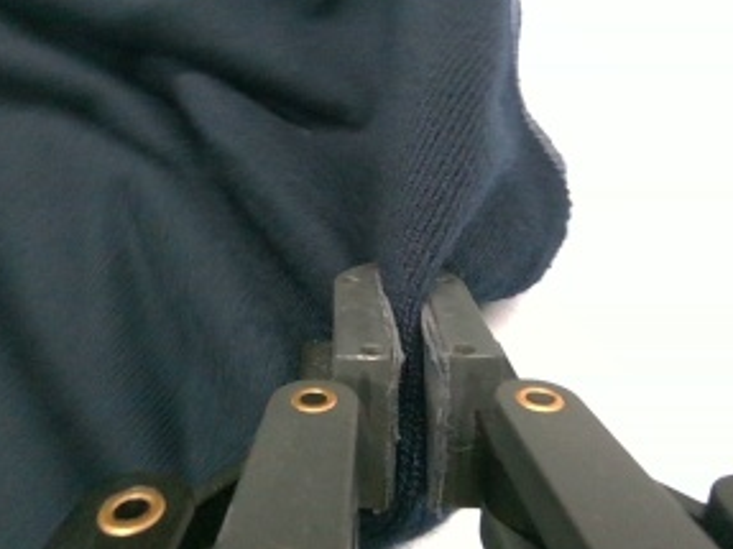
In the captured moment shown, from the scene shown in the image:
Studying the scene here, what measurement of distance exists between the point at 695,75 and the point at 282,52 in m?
0.159

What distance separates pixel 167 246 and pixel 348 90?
73 millimetres

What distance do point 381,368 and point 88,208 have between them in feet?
0.446

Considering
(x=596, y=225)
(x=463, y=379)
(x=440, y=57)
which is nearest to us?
(x=463, y=379)

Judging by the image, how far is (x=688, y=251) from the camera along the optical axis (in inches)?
7.09

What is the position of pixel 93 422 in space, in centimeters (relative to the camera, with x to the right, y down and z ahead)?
(-6.9, 3.7, 13.7)

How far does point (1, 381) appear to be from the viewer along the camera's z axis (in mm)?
145

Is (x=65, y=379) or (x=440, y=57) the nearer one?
(x=440, y=57)

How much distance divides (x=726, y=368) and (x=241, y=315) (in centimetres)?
13.7

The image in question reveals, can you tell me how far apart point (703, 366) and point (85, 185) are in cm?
19.7

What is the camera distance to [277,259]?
0.156 metres

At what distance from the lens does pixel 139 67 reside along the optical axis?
7.42 inches

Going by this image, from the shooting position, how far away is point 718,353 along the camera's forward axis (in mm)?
164

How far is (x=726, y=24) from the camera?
0.230m

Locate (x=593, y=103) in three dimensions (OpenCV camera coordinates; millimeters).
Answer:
(86, -65, 212)

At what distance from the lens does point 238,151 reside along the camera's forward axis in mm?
167

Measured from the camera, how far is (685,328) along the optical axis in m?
0.168

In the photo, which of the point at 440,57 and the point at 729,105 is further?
the point at 729,105

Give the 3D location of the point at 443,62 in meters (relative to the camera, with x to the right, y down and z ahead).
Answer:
(0.015, -0.042, 0.110)

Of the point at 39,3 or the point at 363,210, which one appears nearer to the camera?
the point at 363,210

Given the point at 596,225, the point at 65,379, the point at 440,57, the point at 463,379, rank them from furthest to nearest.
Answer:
1. the point at 596,225
2. the point at 65,379
3. the point at 440,57
4. the point at 463,379

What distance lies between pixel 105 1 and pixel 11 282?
0.100 metres

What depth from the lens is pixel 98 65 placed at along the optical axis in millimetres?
191
